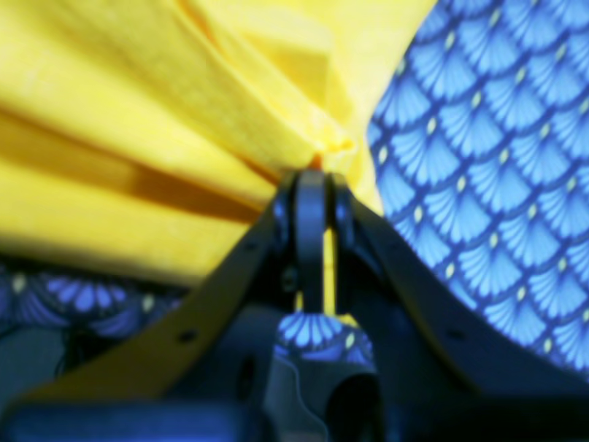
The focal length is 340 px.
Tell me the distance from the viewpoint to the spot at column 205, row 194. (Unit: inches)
4.7
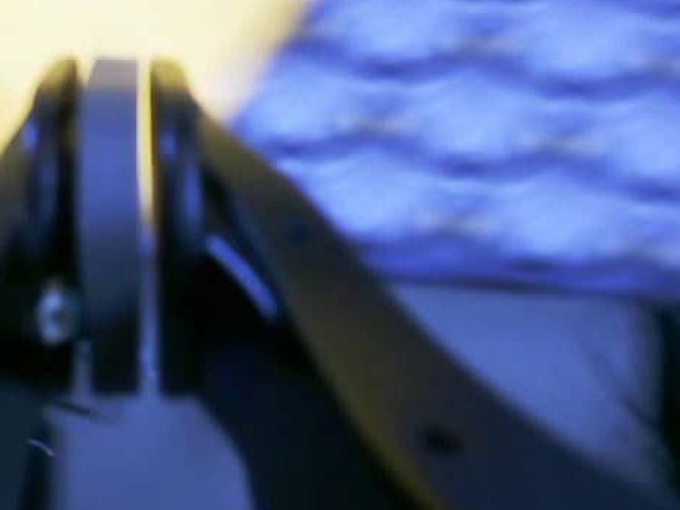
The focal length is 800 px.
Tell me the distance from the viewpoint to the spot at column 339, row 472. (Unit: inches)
2.7
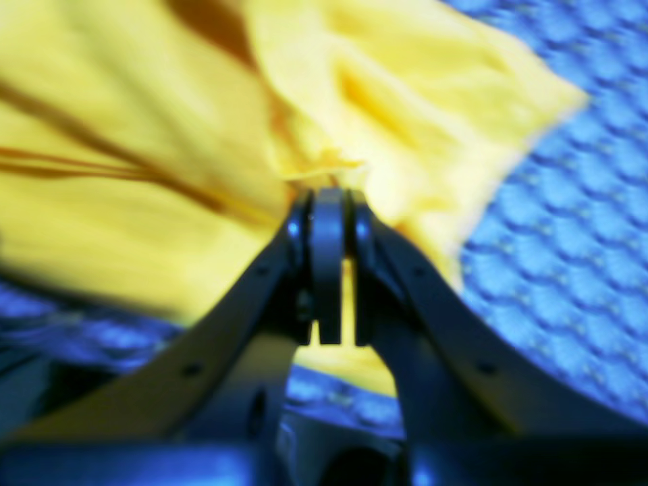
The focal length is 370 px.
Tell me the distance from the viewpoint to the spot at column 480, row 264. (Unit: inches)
7.3
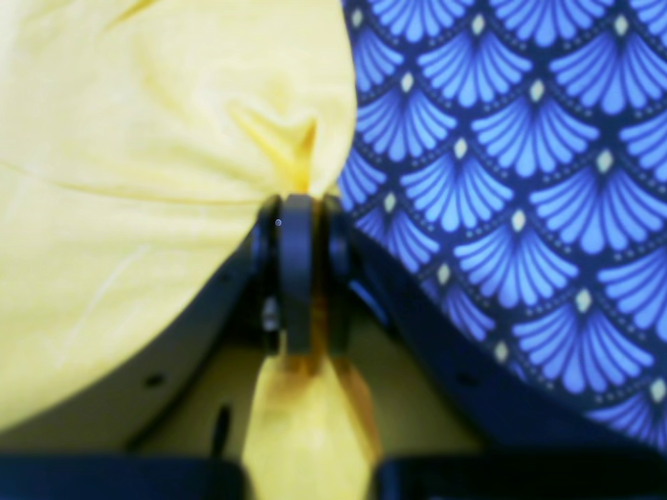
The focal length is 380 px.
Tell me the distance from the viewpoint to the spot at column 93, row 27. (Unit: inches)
5.9
